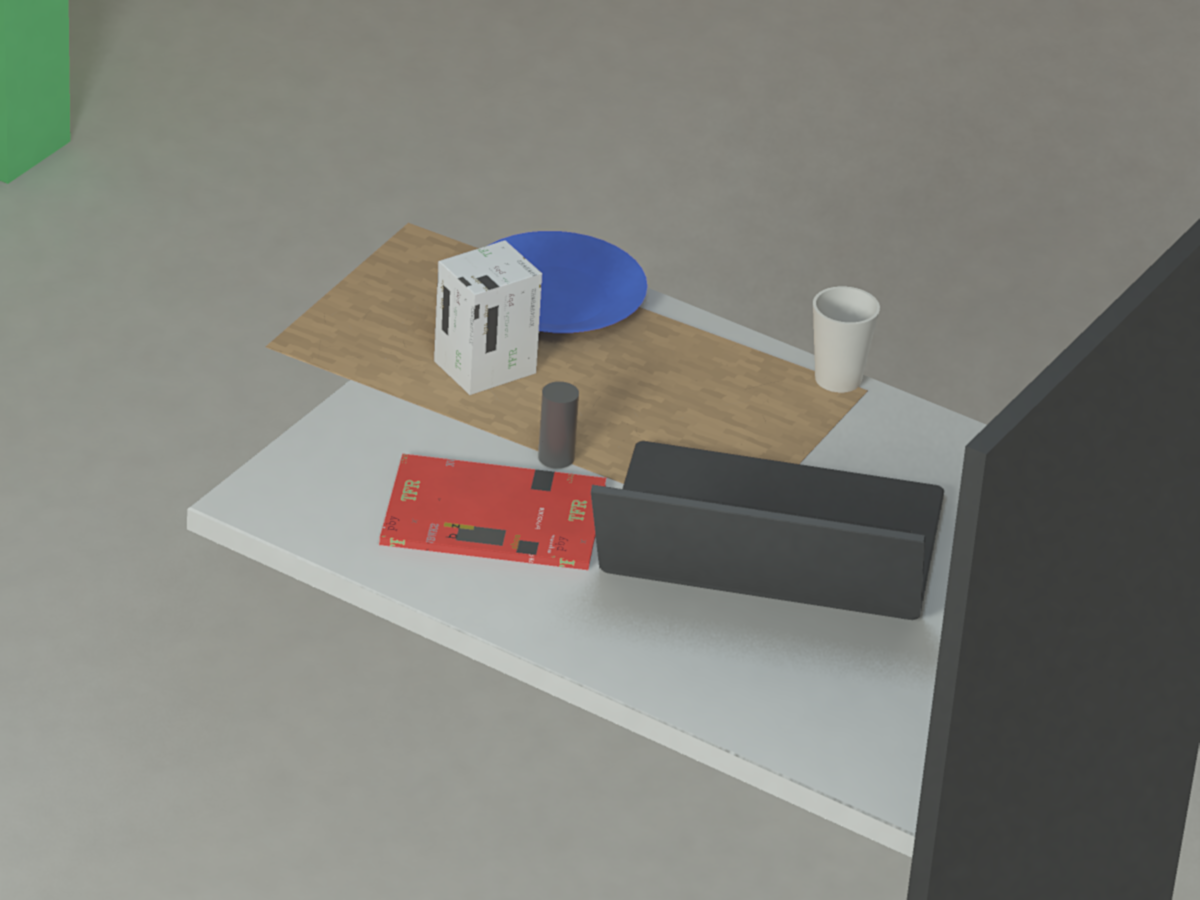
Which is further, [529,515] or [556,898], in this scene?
[556,898]

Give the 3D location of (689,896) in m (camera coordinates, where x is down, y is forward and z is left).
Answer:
(0.516, 5.248, -0.104)

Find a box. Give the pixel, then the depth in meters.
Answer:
[487,317], 4.529 meters

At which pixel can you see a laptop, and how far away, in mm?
(768, 538), 4195 mm

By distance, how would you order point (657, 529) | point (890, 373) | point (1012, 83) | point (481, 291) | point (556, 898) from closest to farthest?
point (657, 529) → point (481, 291) → point (556, 898) → point (890, 373) → point (1012, 83)

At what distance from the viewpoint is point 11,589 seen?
5.639 m

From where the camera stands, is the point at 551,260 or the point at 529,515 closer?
the point at 529,515

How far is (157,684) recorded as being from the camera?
550.5 centimetres

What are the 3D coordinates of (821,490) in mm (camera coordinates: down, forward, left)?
(40, 4458, -218)

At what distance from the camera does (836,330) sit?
4.563 m

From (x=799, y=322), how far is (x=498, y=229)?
460 mm

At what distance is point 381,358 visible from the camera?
15.151 feet

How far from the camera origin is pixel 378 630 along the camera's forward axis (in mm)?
5615

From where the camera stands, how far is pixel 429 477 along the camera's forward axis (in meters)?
4.444

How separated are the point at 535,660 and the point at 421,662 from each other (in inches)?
52.82

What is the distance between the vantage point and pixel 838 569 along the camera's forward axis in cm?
423.4

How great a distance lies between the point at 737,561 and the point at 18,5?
7.528 feet

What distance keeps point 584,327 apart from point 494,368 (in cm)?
12.9

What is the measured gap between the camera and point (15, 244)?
20.538 feet
